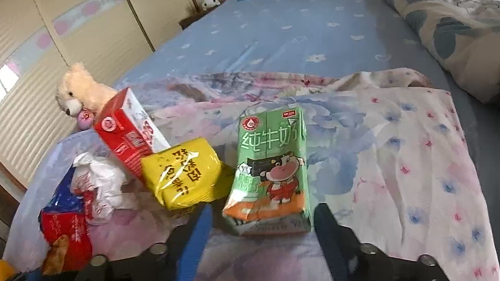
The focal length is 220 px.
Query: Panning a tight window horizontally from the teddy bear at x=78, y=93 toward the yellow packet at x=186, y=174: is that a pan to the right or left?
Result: right
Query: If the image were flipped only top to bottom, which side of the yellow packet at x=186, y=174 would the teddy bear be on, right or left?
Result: left
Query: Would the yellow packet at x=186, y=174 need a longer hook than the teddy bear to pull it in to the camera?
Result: no
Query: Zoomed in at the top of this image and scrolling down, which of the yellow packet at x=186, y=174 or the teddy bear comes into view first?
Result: the teddy bear
